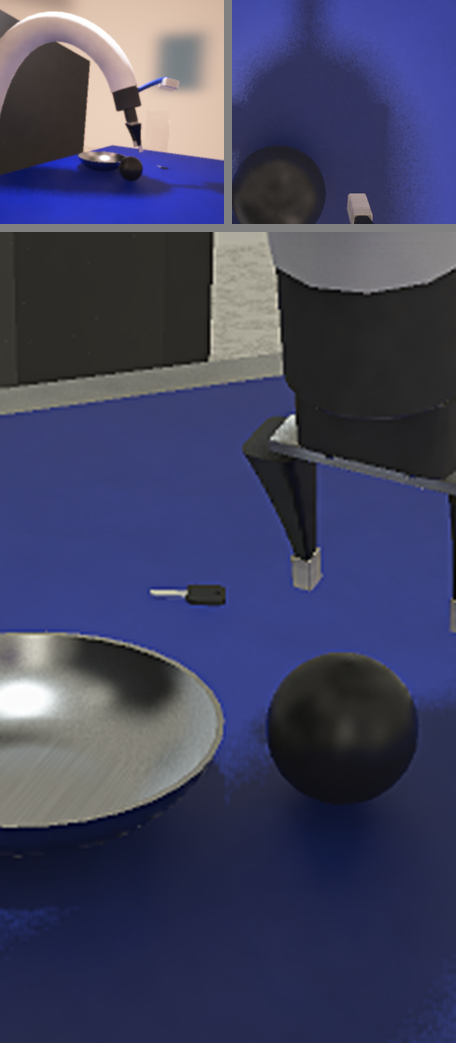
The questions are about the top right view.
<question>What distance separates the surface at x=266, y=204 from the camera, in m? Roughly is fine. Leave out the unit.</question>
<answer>0.20</answer>
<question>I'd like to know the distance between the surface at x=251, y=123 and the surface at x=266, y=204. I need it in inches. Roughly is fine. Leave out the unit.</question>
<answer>3</answer>
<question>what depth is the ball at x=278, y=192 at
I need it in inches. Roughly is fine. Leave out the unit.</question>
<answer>8</answer>
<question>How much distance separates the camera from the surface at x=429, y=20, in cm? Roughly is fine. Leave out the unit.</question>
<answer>26</answer>
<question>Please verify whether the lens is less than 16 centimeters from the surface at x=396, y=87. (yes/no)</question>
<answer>no</answer>
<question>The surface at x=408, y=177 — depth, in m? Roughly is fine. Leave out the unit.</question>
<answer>0.28</answer>
